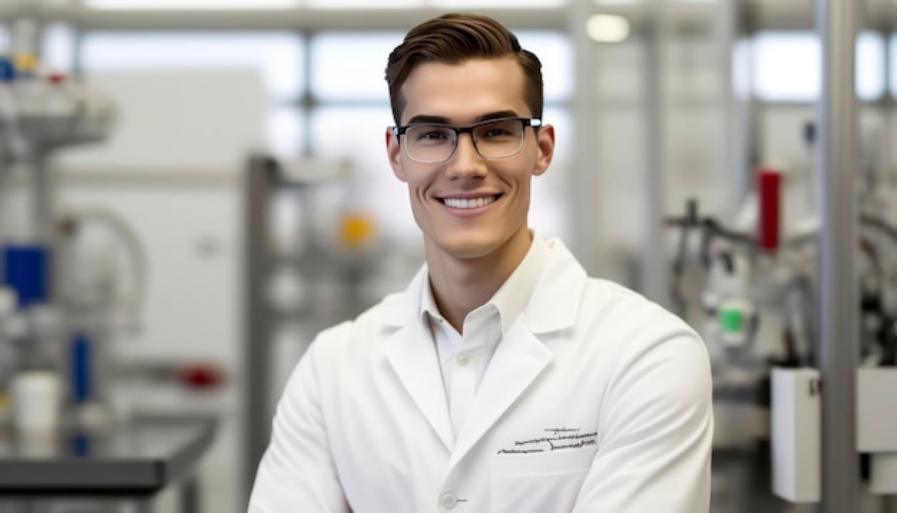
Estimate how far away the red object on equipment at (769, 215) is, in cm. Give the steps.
Endpoints: (769, 169), (769, 250)
True size ≈ 13.2 cm
Apparent size = 250 - 169 = 81 px
Focal length ≈ 1160 px
Depth = focal length · true size / apparent size = 1160 · 13.2 / 81 = 189.0 cm
